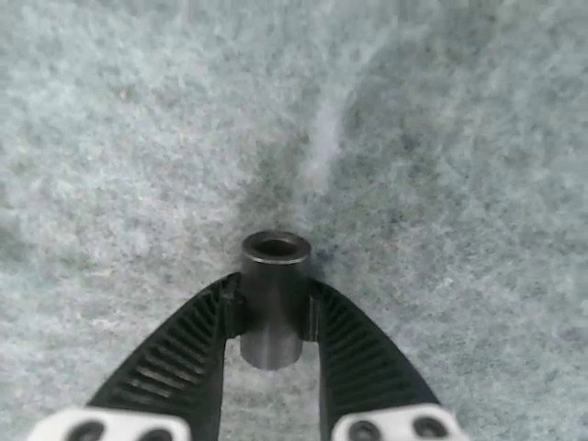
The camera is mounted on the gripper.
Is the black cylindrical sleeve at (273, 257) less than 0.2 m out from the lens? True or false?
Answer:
True
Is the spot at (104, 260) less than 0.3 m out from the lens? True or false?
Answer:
True
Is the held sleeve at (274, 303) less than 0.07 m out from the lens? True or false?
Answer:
False
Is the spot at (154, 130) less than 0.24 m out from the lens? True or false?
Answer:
True
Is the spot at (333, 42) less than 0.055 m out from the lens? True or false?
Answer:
False
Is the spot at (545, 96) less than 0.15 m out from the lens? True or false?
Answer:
True
